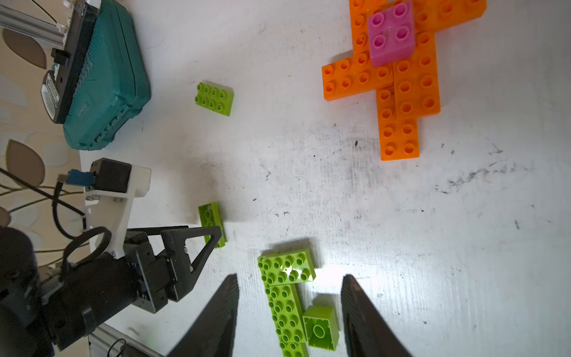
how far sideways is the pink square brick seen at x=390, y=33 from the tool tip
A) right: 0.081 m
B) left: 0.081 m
A) right: 0.081 m

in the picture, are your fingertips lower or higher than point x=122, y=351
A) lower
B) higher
B) higher

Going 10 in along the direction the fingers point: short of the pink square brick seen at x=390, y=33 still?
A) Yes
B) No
B) No

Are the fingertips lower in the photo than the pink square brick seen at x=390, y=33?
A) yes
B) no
A) yes

